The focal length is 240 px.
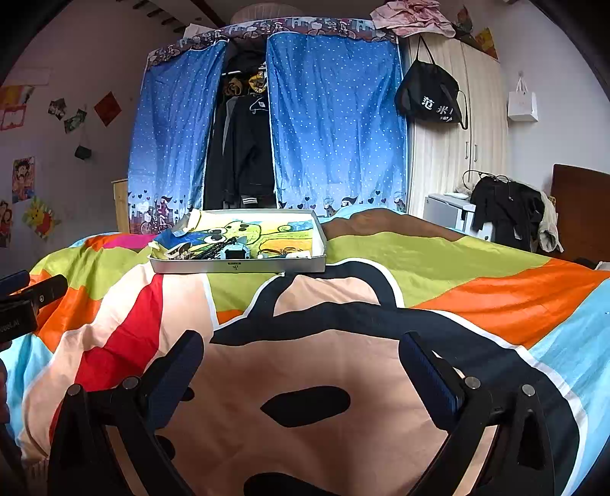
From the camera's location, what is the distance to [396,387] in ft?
0.754

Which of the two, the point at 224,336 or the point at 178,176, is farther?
the point at 178,176

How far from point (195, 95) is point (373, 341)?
1.374 meters

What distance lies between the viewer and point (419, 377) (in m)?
0.081

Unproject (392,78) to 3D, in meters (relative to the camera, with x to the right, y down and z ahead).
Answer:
(0.451, -0.928, 0.822)

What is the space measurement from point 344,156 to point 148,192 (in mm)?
1165

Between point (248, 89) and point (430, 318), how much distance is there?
4.439ft

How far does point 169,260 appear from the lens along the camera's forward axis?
15.16 inches

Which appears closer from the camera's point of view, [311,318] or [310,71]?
[311,318]

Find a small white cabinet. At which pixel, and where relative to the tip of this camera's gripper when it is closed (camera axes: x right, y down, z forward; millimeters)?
(446, 210), offset (603, -267, 693)

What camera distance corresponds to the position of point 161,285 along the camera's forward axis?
1.308ft

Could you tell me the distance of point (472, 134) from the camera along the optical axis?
2.842 ft

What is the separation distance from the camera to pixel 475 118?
822mm

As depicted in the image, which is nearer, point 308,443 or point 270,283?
point 308,443

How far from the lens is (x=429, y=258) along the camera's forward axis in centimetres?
42.4

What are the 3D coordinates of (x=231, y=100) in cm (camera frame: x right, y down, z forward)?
(-36.9, -87.1, 97.6)

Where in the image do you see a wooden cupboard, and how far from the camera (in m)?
(458, 153), 0.933 m

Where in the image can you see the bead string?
(215, 248)

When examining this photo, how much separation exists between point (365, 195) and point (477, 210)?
20.41 inches

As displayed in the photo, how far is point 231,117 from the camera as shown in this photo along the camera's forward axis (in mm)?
1006
